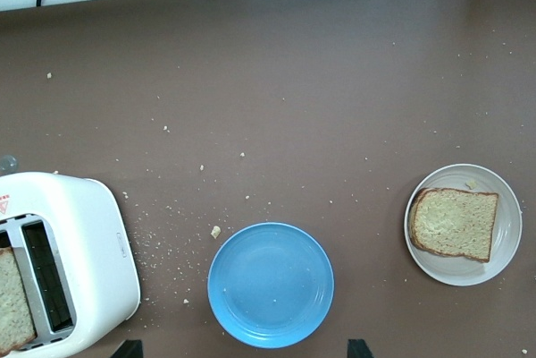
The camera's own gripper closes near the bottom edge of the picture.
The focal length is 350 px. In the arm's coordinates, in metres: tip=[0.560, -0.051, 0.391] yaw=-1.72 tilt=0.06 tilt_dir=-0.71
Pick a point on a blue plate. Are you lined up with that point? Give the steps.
Blue plate: at (270, 279)
Where the gripper would land: (254, 247)
Gap right in the picture: about 0.025 m
Gap up in the picture: about -0.053 m
Picture right, in the arm's axes = (cos(yaw), sin(yaw)) = (cos(-1.72), sin(-1.72)) = (-0.149, -0.989)
Picture up, in the arm's axes = (-sin(yaw), cos(yaw)) = (0.989, -0.149)
Move = gap right * picture right + gap up * picture up = 0.025 * (-0.149, -0.989) + (-0.053) * (0.989, -0.149) = (-0.056, -0.017) m
New position = tip + move = (0.560, -0.051) + (-0.056, -0.017) = (0.504, -0.068) m
Length of the move = sqrt((-0.056)^2 + (-0.017)^2) = 0.059 m
Lined up (within 0.02 m)? 0.059 >= 0.02, so no
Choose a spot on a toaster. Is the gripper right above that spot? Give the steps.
Toaster: at (60, 221)
Where the gripper would land: (254, 247)
Gap right in the picture: about -0.219 m
Gap up in the picture: about 0.053 m
Picture right, in the arm's axes = (cos(yaw), sin(yaw)) = (cos(-1.72), sin(-1.72)) = (-0.149, -0.989)
Picture up, in the arm's axes = (-sin(yaw), cos(yaw)) = (0.989, -0.149)
Move = gap right * picture right + gap up * picture up = -0.219 * (-0.149, -0.989) + 0.053 * (0.989, -0.149) = (0.085, 0.209) m
New position = tip + move = (0.560, -0.051) + (0.085, 0.209) = (0.645, 0.158) m
Length of the move = sqrt(0.085^2 + 0.209^2) = 0.226 m
Lined up (within 0.02 m)? 0.226 >= 0.02, so no
